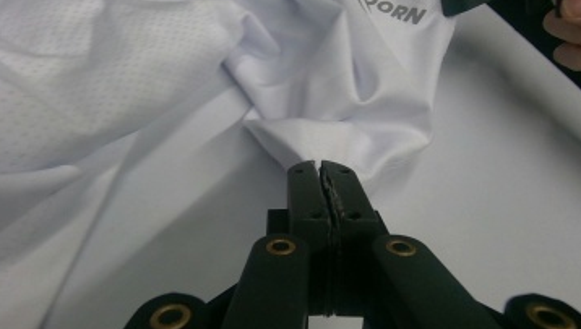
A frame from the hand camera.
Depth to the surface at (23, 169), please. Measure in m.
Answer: about 0.08 m
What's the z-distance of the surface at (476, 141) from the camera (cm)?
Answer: about 22 cm
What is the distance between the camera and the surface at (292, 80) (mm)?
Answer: about 160 mm
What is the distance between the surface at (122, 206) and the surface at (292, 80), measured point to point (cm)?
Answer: about 9 cm
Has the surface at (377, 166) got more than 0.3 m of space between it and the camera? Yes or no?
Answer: no
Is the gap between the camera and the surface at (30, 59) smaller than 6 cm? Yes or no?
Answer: no
